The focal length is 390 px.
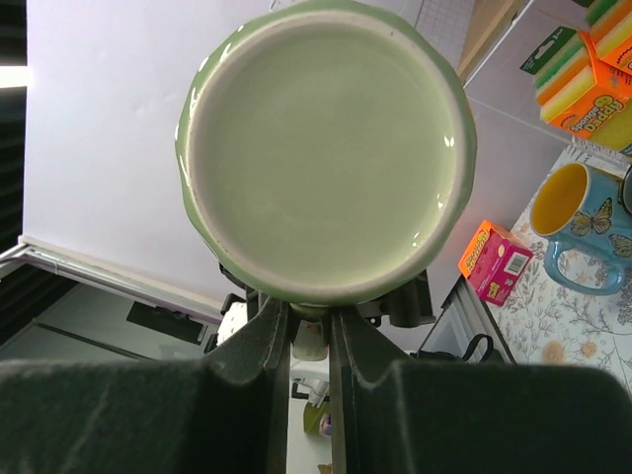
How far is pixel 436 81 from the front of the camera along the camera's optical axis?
92mm

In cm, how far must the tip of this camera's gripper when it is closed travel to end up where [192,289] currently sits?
80.3

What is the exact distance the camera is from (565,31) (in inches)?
16.61

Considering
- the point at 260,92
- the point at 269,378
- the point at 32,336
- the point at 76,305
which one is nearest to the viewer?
the point at 269,378

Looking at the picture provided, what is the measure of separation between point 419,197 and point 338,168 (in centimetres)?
2.2

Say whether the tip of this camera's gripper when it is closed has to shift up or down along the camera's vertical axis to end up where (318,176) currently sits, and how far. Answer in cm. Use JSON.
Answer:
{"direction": "up", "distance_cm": 3.5}

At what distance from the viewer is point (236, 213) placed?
0.326 ft

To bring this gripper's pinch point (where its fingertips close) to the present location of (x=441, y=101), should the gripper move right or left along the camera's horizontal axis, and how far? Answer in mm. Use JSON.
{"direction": "right", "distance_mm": 32}

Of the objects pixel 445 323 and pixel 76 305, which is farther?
pixel 76 305

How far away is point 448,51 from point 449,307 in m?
0.493

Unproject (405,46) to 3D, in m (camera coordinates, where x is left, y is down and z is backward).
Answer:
(-0.021, -0.045, -0.090)

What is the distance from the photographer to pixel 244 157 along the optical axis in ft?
0.316

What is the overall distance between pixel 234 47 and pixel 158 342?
3.659 m

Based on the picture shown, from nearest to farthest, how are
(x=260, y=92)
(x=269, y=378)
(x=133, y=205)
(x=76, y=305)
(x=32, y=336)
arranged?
(x=269, y=378), (x=260, y=92), (x=133, y=205), (x=32, y=336), (x=76, y=305)

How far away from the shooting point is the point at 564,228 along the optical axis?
15.22 inches

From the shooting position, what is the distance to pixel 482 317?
2.249ft

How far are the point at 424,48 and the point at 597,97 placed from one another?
433 mm

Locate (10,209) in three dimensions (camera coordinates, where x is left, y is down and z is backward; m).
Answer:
(2.381, -0.245, -2.983)

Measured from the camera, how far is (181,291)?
0.888 metres

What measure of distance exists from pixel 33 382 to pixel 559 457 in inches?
1.69

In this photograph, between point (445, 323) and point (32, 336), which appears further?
point (32, 336)

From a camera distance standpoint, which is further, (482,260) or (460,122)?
(482,260)

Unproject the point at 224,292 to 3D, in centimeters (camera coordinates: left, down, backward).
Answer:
(21.0, 11.8, -88.8)

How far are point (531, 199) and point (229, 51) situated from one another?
711mm

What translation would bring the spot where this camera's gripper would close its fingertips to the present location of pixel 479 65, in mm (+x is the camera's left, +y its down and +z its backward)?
(-179, -211, -270)

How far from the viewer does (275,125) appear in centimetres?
9.5

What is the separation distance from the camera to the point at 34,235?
0.880 metres
